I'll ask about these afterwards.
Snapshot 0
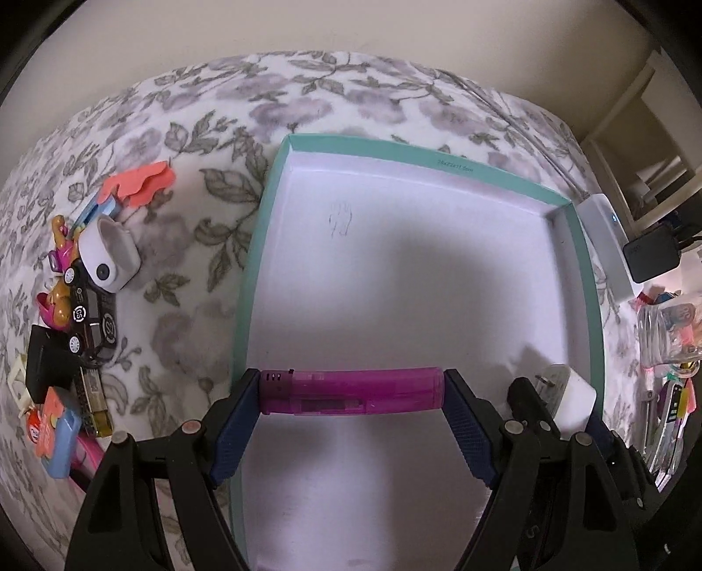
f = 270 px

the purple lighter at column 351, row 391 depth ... 10 centimetres
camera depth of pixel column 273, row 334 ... 14 centimetres
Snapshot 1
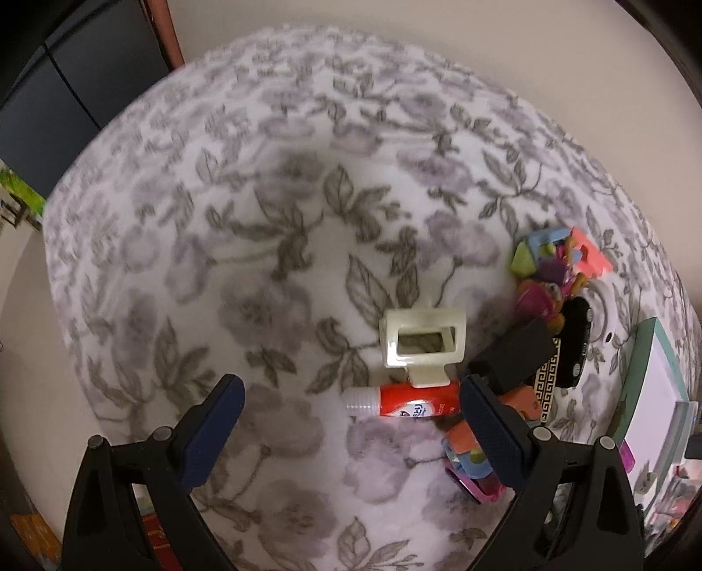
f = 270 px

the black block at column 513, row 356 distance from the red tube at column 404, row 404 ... 7 centimetres
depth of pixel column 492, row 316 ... 18 centimetres
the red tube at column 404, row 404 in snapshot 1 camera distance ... 15 centimetres
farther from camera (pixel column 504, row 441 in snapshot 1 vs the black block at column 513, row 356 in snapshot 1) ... the black block at column 513, row 356 in snapshot 1
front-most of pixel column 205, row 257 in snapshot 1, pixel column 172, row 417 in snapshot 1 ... pixel column 172, row 417 in snapshot 1
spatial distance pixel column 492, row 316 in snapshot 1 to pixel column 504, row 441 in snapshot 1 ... 13 centimetres
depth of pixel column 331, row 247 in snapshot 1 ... 20 centimetres
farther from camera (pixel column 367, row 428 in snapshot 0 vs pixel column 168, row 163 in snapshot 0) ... pixel column 168, row 163 in snapshot 0
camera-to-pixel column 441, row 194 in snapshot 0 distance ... 17 centimetres
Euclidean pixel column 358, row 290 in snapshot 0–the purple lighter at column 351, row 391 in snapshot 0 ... 6 centimetres
